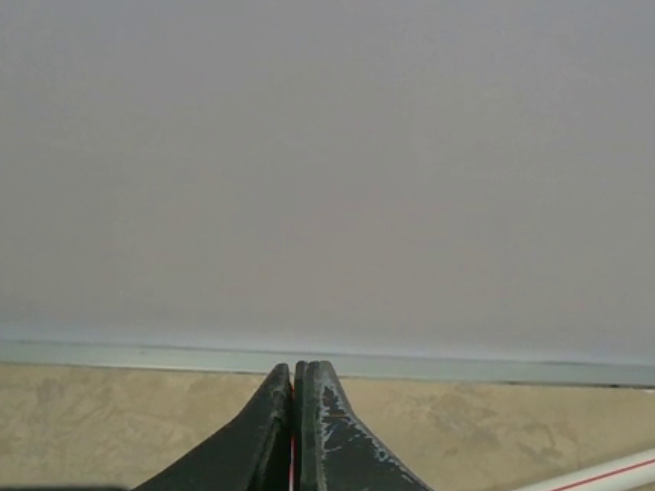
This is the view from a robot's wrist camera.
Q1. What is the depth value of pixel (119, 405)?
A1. 53.5 centimeters

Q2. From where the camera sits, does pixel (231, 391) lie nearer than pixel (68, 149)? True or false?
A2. false

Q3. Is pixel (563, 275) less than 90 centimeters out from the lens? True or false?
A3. true

